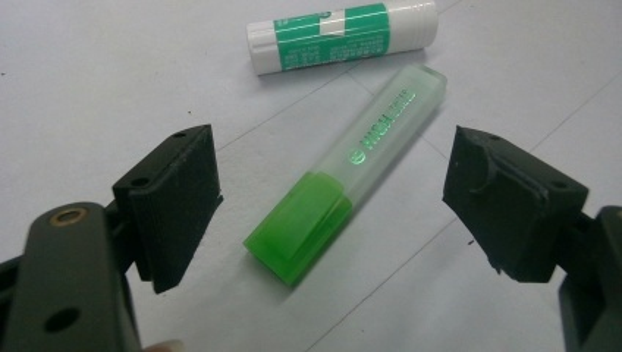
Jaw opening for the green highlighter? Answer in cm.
2.3 cm
